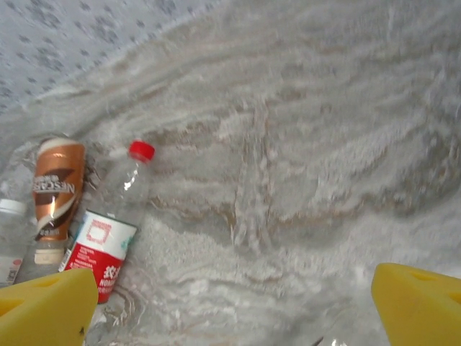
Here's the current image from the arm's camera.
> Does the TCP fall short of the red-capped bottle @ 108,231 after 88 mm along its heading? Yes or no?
Yes
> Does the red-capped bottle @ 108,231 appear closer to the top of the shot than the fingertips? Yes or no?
Yes.
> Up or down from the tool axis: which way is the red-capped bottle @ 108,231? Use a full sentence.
In gripper coordinates, pointing straight at the red-capped bottle @ 108,231 requires the gripper to move down.
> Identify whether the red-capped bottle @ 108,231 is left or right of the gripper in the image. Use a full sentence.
Relative to the gripper, the red-capped bottle @ 108,231 is on the left.
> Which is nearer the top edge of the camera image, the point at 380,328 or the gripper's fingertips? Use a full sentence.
The gripper's fingertips are closer to the top edge than the point at 380,328.
